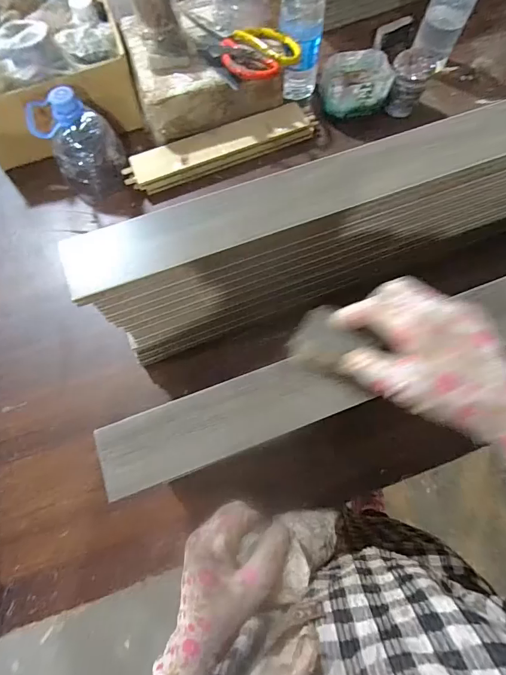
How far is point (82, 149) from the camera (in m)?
0.51
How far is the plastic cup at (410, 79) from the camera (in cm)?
61.8
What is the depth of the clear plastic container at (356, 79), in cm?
62.9
